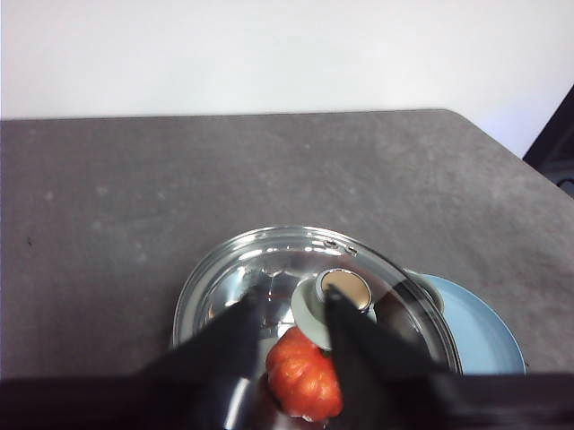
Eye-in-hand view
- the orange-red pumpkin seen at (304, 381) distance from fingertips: 22.8 cm
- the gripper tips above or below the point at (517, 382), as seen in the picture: above
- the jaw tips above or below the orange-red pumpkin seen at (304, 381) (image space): above
